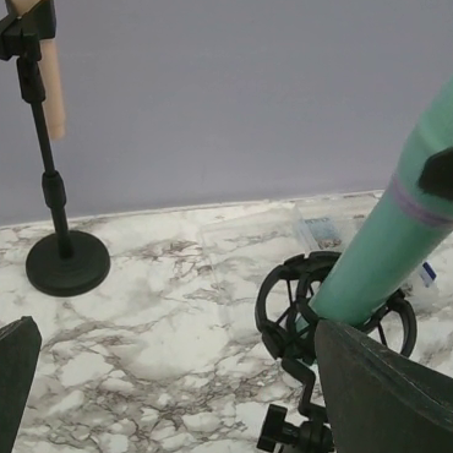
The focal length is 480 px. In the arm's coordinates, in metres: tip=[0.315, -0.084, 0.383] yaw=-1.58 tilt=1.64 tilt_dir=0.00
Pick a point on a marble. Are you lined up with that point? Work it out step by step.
Marble: at (157, 381)
Where the gripper would land, going straight down: below the picture
Offset right in the picture ~ -0.014 m
Offset up in the picture ~ 0.198 m
Picture right, in the arm's axes = (cos(yaw), sin(yaw)) = (cos(-1.58), sin(-1.58)) = (-0.009, -1.000)
Picture up, in the arm's axes = (-sin(yaw), cos(yaw)) = (1.000, -0.009)
Move = offset right * picture right + offset up * picture up = -0.014 * (-0.009, -1.000) + 0.198 * (1.000, -0.009) = (0.198, 0.012) m
New position = tip + move = (0.315, -0.084) + (0.198, 0.012) = (0.513, -0.072) m
Length of the move = sqrt(0.198**2 + 0.012**2) = 0.198 m
Lined up (within 0.02 m)? 0.198 >= 0.02, so no
